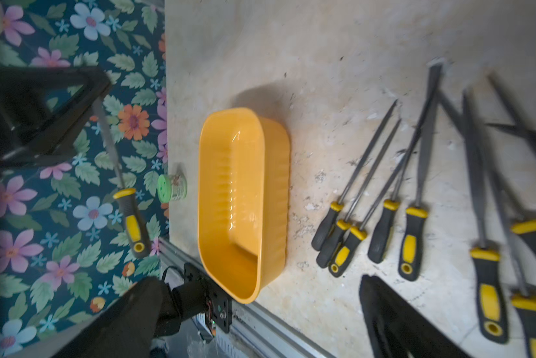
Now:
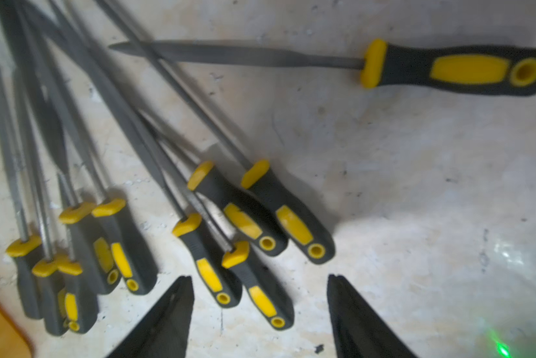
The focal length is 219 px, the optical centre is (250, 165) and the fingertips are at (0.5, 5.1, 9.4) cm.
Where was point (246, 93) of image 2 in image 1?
out of view
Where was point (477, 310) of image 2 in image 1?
out of view
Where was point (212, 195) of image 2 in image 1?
out of view
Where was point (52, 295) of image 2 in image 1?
[336, 242]
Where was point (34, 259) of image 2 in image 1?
[337, 216]
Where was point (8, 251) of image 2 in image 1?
[331, 204]
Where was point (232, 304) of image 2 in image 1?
[499, 338]
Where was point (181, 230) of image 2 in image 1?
[481, 254]
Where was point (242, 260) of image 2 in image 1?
out of view
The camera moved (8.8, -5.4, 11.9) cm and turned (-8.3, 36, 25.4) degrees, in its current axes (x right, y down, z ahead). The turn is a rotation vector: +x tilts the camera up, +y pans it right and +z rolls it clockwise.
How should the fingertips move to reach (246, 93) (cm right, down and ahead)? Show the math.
Same point in image 1: out of view, so can't triangulate
Depth: about 10.2 cm
Right of the camera: about -0.2 cm
Down from the camera: about -3.1 cm
From the fingertips = (right, down, depth) - fingertips = (-0.2, -3.1, 10.2) - (0.5, 5.1, 9.4) = (-0.7, -8.2, 0.8) cm
Is that point where the fingertips would close? no
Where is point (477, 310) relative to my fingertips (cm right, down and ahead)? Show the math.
Same point in image 1: out of view, so can't triangulate
Depth: about 12.7 cm
Right of the camera: about 13.2 cm
Down from the camera: about 7.9 cm
From the fingertips = (right, down, depth) - fingertips = (13.2, 7.9, 12.7) - (0.5, 5.1, 9.4) = (12.7, 2.8, 3.3) cm
Is that point where the fingertips would close? no
